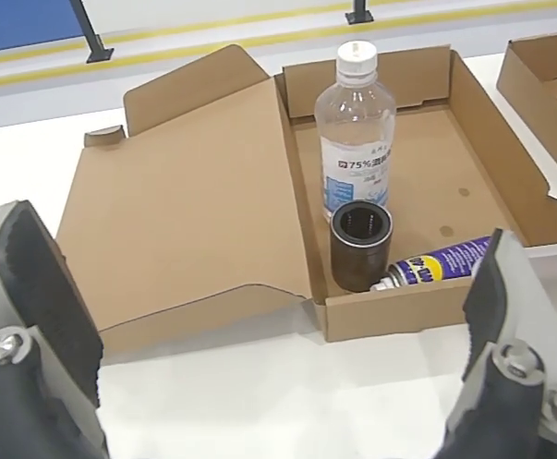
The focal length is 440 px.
If you measured straight from the small spray can at (431, 268) to the spot at (185, 387) with a ruler, what would you get? Answer: 22cm
Determine the distance from the spot at (287, 60) to the black cylinder at (360, 247). Answer: 197cm
Estimate the camera's range to the black cylinder at (360, 247). Answer: 35cm
Which has the lower depth value, the spot at (545, 15) or the small spray can at (431, 268)? Answer: the small spray can at (431, 268)
I need the actual distance from the spot at (324, 169) to the spot at (231, 426), not the on-screen one. Answer: 22cm
